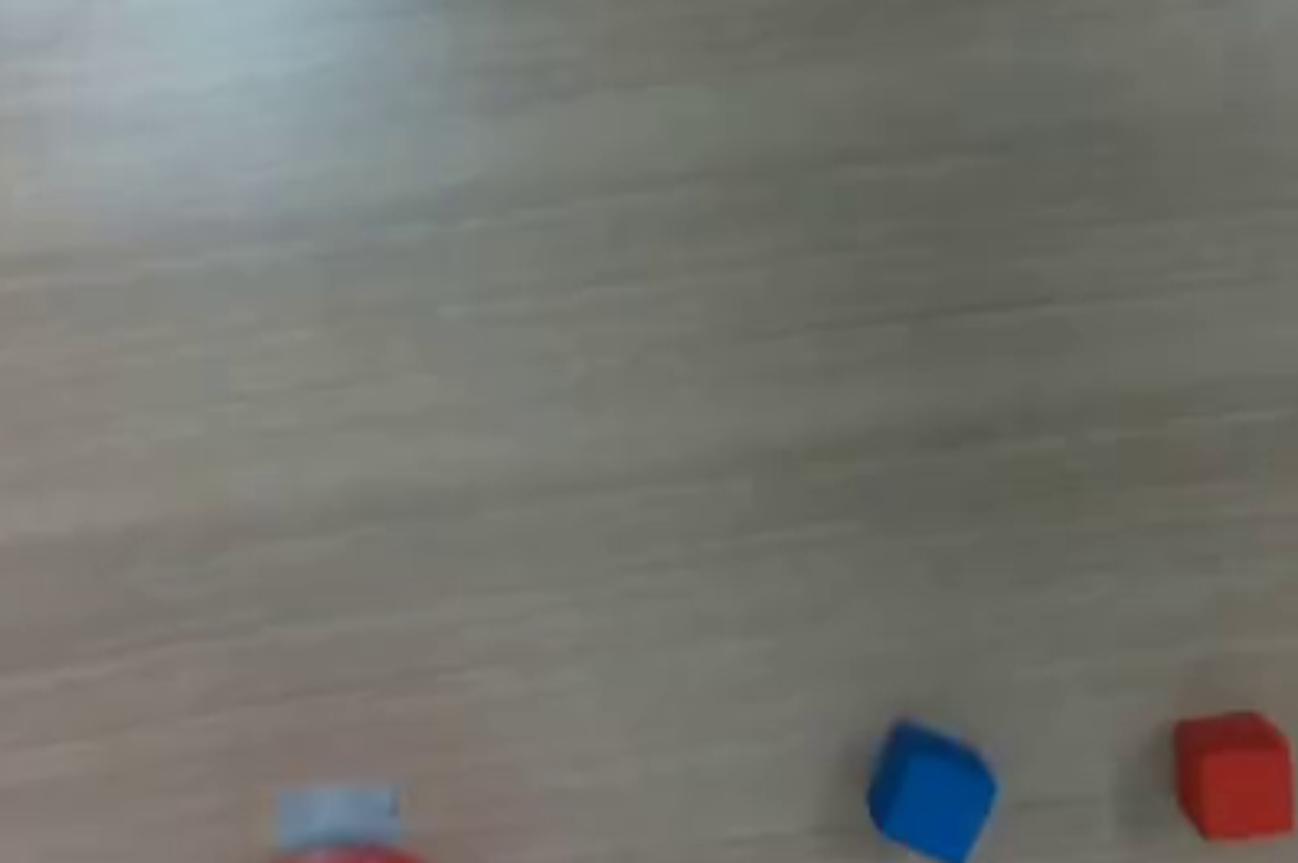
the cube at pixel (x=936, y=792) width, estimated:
3.2cm.
